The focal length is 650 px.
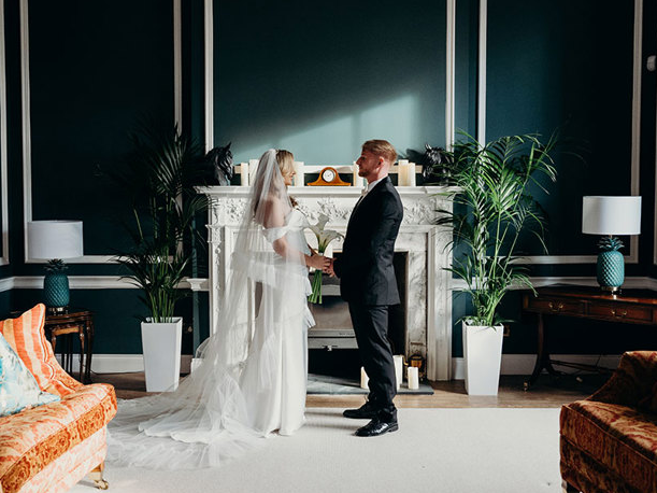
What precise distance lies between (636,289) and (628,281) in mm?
223

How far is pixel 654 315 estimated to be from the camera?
180 inches

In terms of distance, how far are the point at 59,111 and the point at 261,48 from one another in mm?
1809

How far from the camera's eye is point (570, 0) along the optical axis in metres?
5.42

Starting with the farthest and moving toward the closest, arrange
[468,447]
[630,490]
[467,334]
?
[467,334], [468,447], [630,490]

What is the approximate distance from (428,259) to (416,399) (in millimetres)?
1172

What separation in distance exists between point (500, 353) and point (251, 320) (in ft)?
6.57

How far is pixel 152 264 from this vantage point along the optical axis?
5.07m

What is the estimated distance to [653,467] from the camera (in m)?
2.35

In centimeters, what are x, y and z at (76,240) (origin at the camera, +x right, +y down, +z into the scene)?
(-192, -5, 495)

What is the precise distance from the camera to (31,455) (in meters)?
2.48

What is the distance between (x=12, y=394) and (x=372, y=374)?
2105 mm

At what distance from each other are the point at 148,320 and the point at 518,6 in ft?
13.0

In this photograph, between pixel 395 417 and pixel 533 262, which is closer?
pixel 395 417

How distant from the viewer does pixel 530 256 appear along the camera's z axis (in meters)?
5.49

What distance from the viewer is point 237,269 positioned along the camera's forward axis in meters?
4.09

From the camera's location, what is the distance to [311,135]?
5356 millimetres

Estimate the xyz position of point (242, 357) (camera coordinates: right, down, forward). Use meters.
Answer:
(-0.54, 0.70, 4.08)

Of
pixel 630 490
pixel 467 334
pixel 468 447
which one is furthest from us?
pixel 467 334

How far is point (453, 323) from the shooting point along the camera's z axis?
5.49m

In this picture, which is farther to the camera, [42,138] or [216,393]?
[42,138]

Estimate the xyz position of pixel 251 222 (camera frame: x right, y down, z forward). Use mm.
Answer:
(-485, -152, 4076)

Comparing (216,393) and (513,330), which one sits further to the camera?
(513,330)
